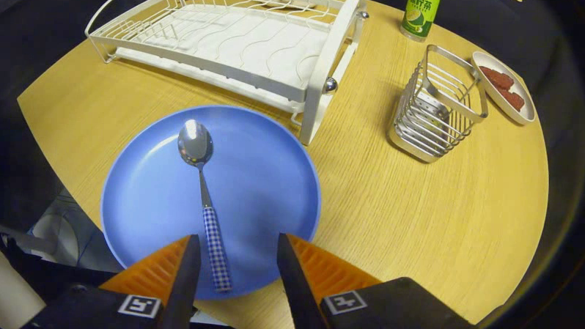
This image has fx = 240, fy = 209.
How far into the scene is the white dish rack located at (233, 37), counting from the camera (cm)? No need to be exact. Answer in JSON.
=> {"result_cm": 30}
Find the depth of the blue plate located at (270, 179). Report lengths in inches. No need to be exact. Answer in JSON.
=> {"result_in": 8}
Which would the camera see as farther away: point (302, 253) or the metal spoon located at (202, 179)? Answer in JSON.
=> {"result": "metal spoon located at (202, 179)"}
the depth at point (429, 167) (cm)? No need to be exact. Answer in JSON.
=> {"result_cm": 22}
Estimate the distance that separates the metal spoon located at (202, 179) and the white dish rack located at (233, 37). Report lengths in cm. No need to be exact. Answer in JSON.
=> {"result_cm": 26}
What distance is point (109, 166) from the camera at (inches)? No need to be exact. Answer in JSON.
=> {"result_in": 8}
